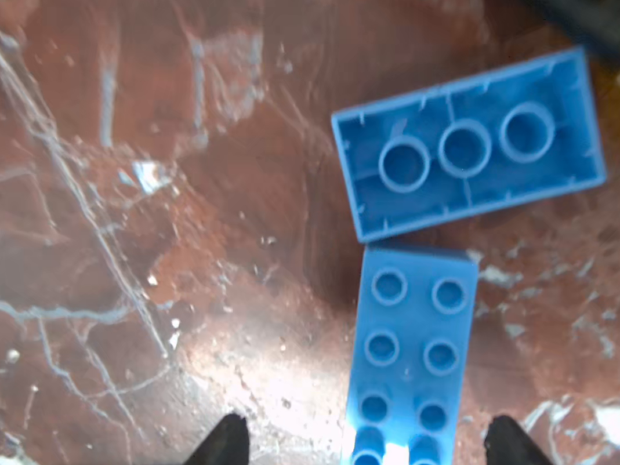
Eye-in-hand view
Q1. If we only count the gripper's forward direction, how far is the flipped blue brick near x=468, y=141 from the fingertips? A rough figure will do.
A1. Along the tool axis, the flipped blue brick near x=468, y=141 sits beyond the tool tip by 4 cm.

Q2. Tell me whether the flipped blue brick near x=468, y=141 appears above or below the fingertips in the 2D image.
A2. In the 2D image, the flipped blue brick near x=468, y=141 is above the fingertips.

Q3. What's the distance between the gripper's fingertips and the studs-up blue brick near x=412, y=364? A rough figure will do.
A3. The Euclidean distance from the gripper fingertips to the studs-up blue brick near x=412, y=364 is 2 cm.

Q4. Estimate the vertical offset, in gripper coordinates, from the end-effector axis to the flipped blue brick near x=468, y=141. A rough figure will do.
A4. The up/down offset of the flipped blue brick near x=468, y=141 from the tool axis, in the end effector's frame, is 6 cm up.

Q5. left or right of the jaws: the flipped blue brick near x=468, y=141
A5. For alignment with the flipped blue brick near x=468, y=141, the direction of travel is right.

